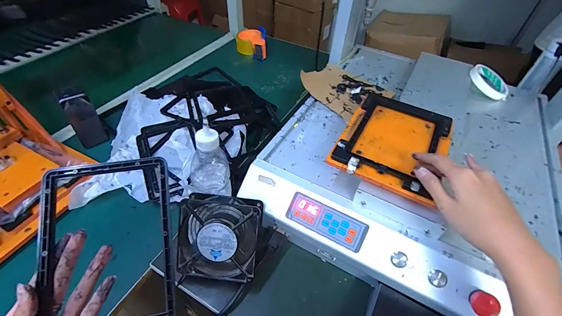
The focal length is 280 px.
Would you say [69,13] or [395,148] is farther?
[69,13]

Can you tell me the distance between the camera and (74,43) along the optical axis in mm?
985

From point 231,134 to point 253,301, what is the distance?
0.346m

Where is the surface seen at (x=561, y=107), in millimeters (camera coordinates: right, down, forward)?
(565, -103, 557)

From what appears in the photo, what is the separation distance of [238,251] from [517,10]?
214.6 centimetres

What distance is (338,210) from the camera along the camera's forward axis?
0.405 metres

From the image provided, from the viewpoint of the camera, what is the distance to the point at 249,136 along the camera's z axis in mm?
676

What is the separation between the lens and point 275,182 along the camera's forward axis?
1.430 ft

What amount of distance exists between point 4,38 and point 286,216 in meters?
1.287

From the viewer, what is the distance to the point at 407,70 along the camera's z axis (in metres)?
0.681

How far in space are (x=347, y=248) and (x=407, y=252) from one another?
7.9cm

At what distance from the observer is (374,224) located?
1.282ft

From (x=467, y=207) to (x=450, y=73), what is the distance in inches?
17.91

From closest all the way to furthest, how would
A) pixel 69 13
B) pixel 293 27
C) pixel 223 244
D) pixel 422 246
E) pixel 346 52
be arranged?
pixel 422 246, pixel 223 244, pixel 346 52, pixel 69 13, pixel 293 27

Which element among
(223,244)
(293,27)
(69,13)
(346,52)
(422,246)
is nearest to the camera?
(422,246)

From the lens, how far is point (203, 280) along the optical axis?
435 mm

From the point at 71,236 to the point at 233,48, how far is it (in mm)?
885

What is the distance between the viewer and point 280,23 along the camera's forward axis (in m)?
2.032

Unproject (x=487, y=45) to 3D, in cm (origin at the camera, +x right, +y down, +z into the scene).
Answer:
(127.9, -69.8, 171.4)

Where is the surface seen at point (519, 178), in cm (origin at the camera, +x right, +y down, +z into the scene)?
(39.1, 3.4, 45.3)

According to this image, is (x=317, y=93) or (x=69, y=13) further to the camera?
(x=69, y=13)

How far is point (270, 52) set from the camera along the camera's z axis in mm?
964

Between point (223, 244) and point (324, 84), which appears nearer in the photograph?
point (223, 244)
